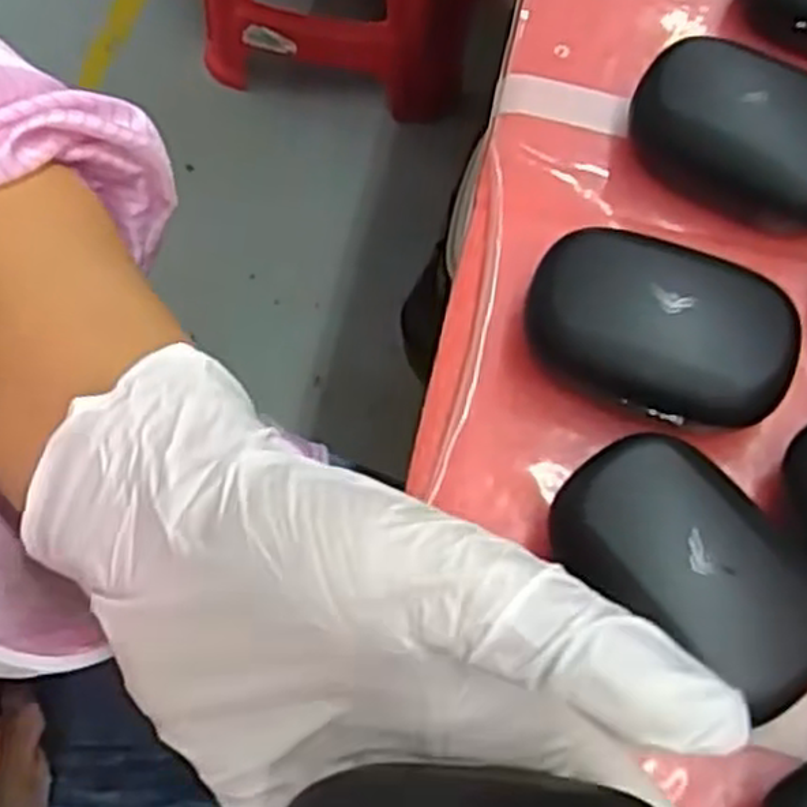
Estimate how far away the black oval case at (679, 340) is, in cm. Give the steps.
Opposite edges: (530, 283), (794, 372)
True size ~ 9.2 cm
Size in the image = sqrt((794 - 530)**2 + (372 - 283)**2) = 279 px
Focal length ~ 960 px
Depth = focal length * true size / size in the image = 960 * 9.2 / 279 = 31.7 cm
